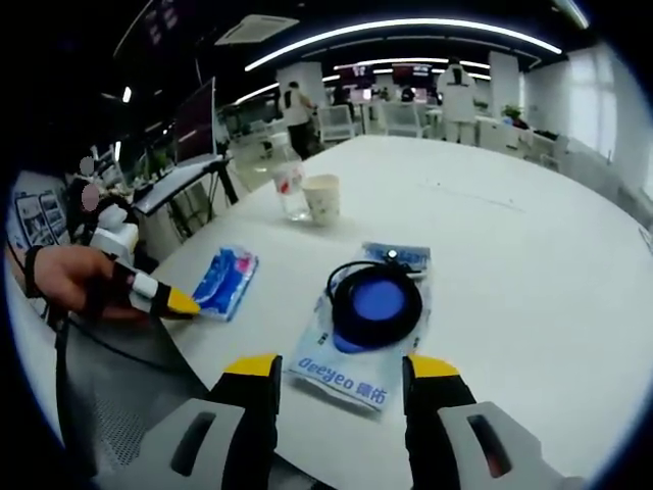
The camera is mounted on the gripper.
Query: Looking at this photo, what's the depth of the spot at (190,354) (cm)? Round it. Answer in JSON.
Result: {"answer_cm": 23}
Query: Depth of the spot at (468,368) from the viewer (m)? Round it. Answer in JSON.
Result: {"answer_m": 0.17}
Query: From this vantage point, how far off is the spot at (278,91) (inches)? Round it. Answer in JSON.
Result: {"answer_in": 148}
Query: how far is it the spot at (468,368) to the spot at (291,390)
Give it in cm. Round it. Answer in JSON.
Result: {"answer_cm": 19}
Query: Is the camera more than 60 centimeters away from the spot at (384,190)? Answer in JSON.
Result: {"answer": false}
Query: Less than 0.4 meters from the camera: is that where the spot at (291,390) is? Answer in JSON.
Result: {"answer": true}
